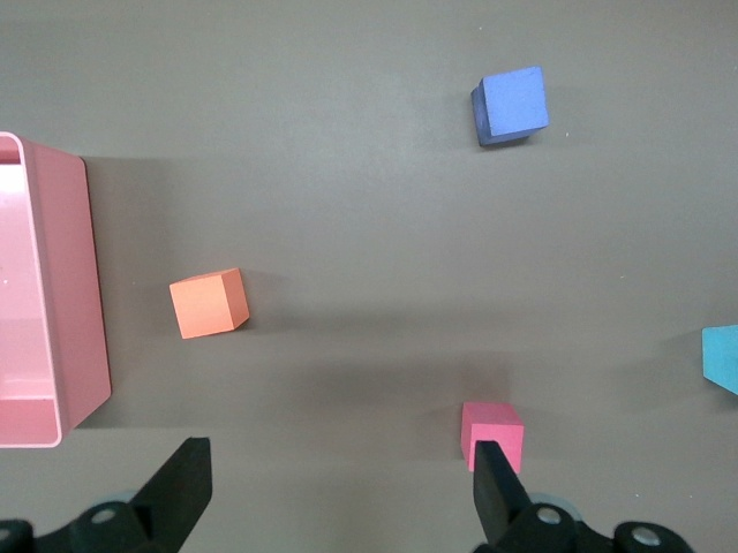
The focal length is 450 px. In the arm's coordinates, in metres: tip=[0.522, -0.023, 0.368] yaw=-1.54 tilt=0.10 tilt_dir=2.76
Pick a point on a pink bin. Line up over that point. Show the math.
Pink bin: at (54, 373)
Spot straight below the gripper: (376, 277)
Gap right in the image ≈ -0.329 m
Gap up in the image ≈ -0.078 m
Image right, in the arm's axes = (cos(yaw), sin(yaw)) = (cos(-1.54), sin(-1.54)) = (0.031, -1.000)
Image up, in the arm's axes = (-sin(yaw), cos(yaw)) = (1.000, 0.031)
Move = gap right × image right + gap up × image up = -0.329 × (0.031, -1.000) + (-0.078) × (1.000, 0.031) = (-0.088, 0.327) m
Target = tip + move = (0.522, -0.023) + (-0.088, 0.327) = (0.434, 0.304) m
Distance to move = √((-0.088)² + 0.327²) = 0.339 m
Lined up before the move (within 0.02 m)? 0.339 ≥ 0.02, so no
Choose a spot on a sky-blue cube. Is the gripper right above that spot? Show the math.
Sky-blue cube: at (509, 100)
Spot straight below the gripper: (376, 277)
Gap right in the image ≈ 0.137 m
Gap up in the image ≈ 0.187 m
Image right, in the arm's axes = (cos(yaw), sin(yaw)) = (cos(-1.54), sin(-1.54)) = (0.031, -1.000)
Image up, in the arm's axes = (-sin(yaw), cos(yaw)) = (1.000, 0.031)
Move = gap right × image right + gap up × image up = 0.137 × (0.031, -1.000) + 0.187 × (1.000, 0.031) = (0.191, -0.131) m
Target = tip + move = (0.522, -0.023) + (0.191, -0.131) = (0.713, -0.154) m
Distance to move = √(0.191² + (-0.131)²) = 0.232 m
Lined up (within 0.02 m)? 0.232 ≥ 0.02, so no
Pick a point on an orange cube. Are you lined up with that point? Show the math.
Orange cube: at (209, 300)
Spot straight below the gripper: (376, 277)
Gap right in the image ≈ -0.179 m
Gap up in the image ≈ -0.011 m
Image right, in the arm's axes = (cos(yaw), sin(yaw)) = (cos(-1.54), sin(-1.54)) = (0.031, -1.000)
Image up, in the arm's axes = (-sin(yaw), cos(yaw)) = (1.000, 0.031)
Move = gap right × image right + gap up × image up = -0.179 × (0.031, -1.000) + (-0.011) × (1.000, 0.031) = (-0.017, 0.179) m
Target = tip + move = (0.522, -0.023) + (-0.017, 0.179) = (0.505, 0.156) m
Distance to move = √((-0.017)² + 0.179²) = 0.180 m
Lined up (within 0.02 m)? 0.180 ≥ 0.02, so no
